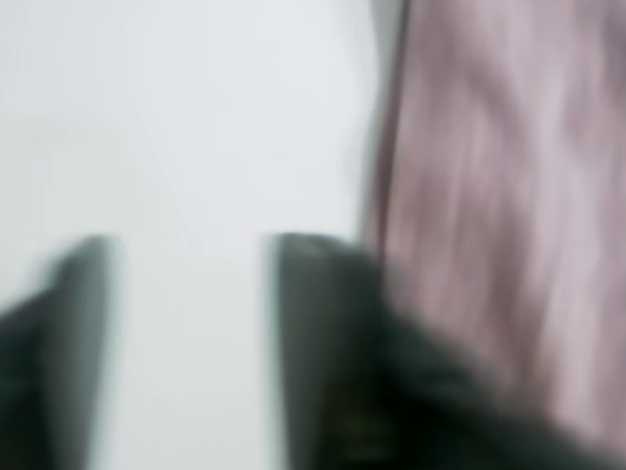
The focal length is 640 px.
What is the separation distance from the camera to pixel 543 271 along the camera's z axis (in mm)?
192

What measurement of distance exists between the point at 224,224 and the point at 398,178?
0.052 metres

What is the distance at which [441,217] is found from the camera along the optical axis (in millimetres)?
193

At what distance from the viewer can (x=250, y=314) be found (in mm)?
190

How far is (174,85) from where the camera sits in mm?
196

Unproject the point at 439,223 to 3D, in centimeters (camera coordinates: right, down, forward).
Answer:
(3.5, -0.3, 19.3)

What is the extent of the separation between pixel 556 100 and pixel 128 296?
0.439 feet

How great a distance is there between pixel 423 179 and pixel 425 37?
0.040m

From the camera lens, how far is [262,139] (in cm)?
19.5

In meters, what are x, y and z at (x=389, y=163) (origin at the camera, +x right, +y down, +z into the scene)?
(0.021, -0.020, 0.195)

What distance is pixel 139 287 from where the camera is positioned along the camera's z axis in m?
0.191

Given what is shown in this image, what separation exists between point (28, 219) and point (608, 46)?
17.3 cm

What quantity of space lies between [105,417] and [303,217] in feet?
0.281

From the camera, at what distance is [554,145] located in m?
0.195

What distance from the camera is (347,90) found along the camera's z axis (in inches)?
7.71

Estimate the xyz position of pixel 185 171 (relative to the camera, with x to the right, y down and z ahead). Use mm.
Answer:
(-39, -19, 194)

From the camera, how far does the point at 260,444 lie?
0.613 ft

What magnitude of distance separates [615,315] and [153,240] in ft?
0.436
